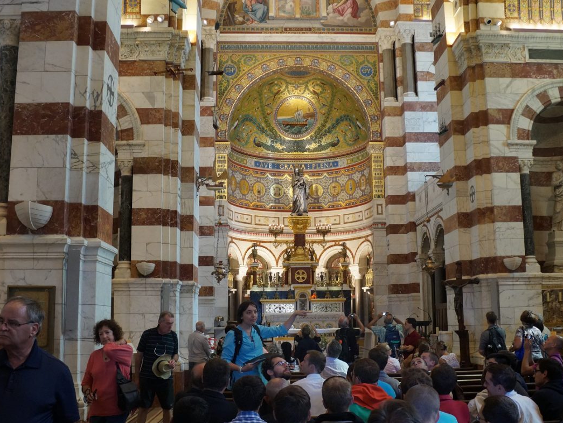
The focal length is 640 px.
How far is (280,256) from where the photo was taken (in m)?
27.5

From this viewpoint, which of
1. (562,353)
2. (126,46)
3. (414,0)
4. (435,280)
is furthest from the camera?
(414,0)

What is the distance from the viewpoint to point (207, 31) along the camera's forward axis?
22595mm

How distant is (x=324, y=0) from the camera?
82.0ft

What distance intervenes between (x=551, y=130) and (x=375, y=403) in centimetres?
1177

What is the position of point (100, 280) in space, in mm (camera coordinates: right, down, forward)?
(-2111, 807, 7539)

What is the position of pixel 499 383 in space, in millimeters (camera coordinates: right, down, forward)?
(1384, 1094, 4058)

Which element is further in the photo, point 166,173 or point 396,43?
point 396,43

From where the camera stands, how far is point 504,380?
4.05 metres

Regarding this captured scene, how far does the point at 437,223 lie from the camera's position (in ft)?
58.6

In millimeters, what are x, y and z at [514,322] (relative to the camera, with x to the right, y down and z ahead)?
(4175, 1985, 11437)

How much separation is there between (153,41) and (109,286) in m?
6.37

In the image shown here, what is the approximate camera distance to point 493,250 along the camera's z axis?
1198cm

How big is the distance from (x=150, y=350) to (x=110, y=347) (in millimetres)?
1422

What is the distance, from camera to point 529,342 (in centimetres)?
697

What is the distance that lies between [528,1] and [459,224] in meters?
4.74

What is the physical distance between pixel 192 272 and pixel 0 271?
659 centimetres

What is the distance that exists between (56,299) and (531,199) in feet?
32.4

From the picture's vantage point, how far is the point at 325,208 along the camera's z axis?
91.6ft

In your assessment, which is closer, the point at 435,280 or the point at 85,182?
the point at 85,182

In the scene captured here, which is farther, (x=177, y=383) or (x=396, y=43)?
(x=396, y=43)

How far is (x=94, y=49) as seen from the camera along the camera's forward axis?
25.8 feet

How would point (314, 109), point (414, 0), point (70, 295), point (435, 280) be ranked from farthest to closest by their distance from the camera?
1. point (314, 109)
2. point (414, 0)
3. point (435, 280)
4. point (70, 295)
